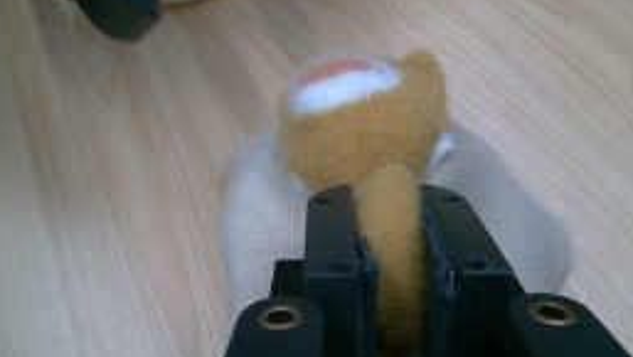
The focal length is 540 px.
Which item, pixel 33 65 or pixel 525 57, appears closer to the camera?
pixel 525 57

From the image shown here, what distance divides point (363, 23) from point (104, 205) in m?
0.158

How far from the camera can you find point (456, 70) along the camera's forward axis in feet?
0.860

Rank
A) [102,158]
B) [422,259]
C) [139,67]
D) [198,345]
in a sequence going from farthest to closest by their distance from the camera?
1. [139,67]
2. [102,158]
3. [198,345]
4. [422,259]

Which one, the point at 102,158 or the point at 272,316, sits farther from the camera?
the point at 102,158

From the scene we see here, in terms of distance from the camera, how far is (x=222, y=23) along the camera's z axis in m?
0.293

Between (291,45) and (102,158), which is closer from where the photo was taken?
(102,158)

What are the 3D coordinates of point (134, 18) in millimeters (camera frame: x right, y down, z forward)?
(-53, -46, 158)

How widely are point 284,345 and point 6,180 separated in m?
0.228

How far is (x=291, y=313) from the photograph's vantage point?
0.070m

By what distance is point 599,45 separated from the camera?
26.5cm

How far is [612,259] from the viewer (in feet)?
0.663

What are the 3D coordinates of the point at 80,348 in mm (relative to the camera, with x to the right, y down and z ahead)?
(-87, 63, 199)

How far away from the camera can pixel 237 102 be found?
26.1 centimetres

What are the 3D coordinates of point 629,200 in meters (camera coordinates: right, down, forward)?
(0.130, 0.009, 0.216)

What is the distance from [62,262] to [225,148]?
8.2 cm

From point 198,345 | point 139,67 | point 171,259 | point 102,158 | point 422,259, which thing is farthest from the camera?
point 139,67

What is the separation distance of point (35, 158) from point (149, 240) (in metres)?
0.075

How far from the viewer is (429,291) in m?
0.087

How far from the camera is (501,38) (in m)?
0.273

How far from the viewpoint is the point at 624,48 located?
0.263 m

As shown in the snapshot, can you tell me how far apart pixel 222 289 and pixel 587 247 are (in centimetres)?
14.4

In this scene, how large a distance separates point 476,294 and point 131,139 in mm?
213
